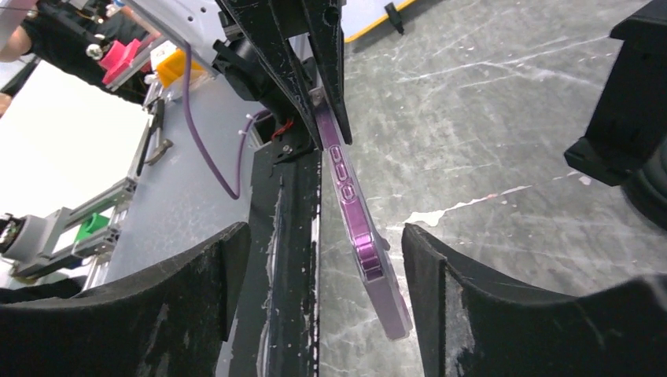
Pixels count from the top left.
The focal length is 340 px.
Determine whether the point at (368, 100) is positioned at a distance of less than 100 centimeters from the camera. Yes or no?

yes

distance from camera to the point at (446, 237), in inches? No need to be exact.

12 inches

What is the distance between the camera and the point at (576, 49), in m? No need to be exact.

0.32 meters

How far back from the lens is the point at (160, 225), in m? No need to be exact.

0.61 meters

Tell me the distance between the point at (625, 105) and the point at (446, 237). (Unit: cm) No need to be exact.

18 centimeters

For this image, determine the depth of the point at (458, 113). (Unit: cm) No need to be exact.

36 centimeters

